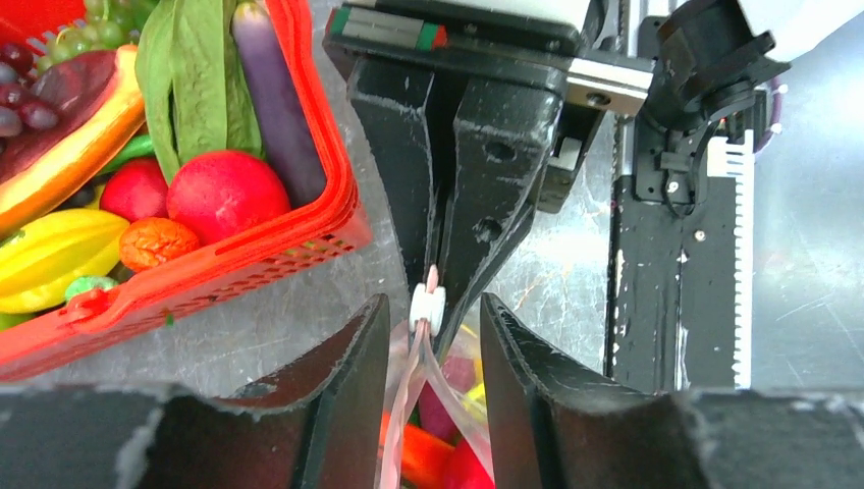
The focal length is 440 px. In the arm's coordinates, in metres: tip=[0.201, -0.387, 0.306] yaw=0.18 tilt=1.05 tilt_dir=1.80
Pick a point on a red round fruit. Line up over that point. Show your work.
Red round fruit: pixel (226, 191)
Where the gripper would land: (433, 300)
Gap right in the image ~ -0.141 m
Gap up in the image ~ 0.073 m
Image right, in the arm's axes = (cos(yaw), sin(yaw)) = (cos(0.18), sin(0.18)) = (0.984, 0.179)
Image up, in the arm's axes = (-sin(yaw), cos(yaw)) = (-0.179, 0.984)
Move = gap right * image right + gap up * image up = -0.141 * (0.984, 0.179) + 0.073 * (-0.179, 0.984) = (-0.152, 0.047) m
Goal = tip + move = (0.201, -0.387) + (-0.152, 0.047) = (0.049, -0.340) m
Distance to move = sqrt((-0.152)**2 + 0.047**2) = 0.159 m
Already lined up (within 0.02 m)? 0.159 >= 0.02, so no
